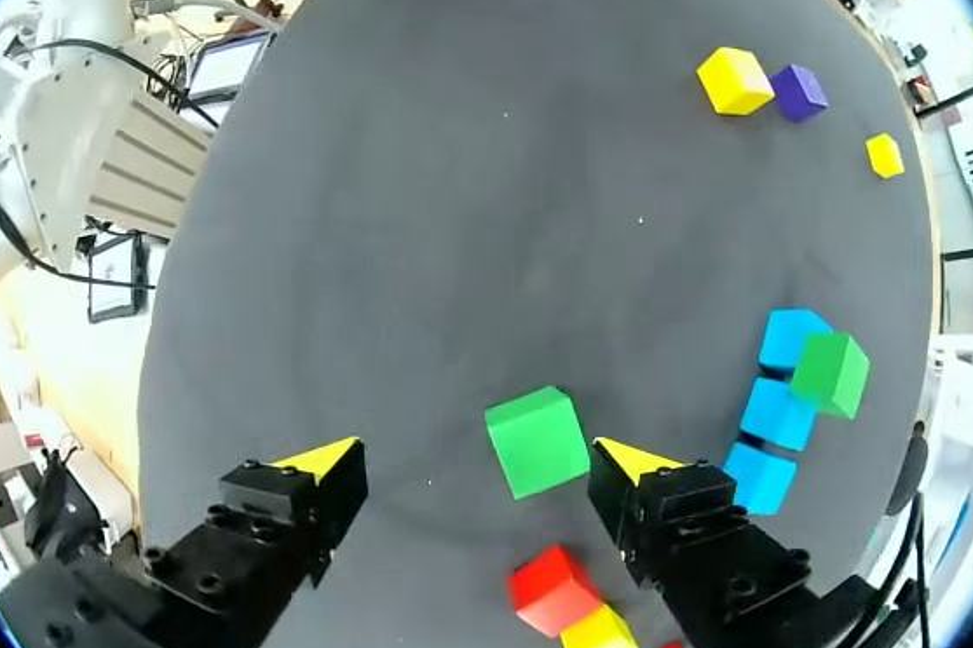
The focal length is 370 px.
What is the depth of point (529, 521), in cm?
14.8
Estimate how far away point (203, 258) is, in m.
0.141
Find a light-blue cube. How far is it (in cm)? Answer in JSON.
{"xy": [764, 474], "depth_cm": 12.6}
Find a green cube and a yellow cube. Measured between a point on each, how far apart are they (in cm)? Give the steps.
Green cube: pixel (536, 434), depth ≈ 11.9 cm
Yellow cube: pixel (736, 86), depth ≈ 13.4 cm
Offset in the image plane ≈ 19.8 cm
Depth offset = 13.4 - 11.9 = 1.5 cm
Straight-line distance = sqrt(offset in the image plane^2 + depth offset^2) = sqrt(19.8^2 + 1.5^2) = 19.9 cm
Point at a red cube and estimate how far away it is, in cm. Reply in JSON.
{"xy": [555, 594], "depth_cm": 11.8}
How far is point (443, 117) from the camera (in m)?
0.149
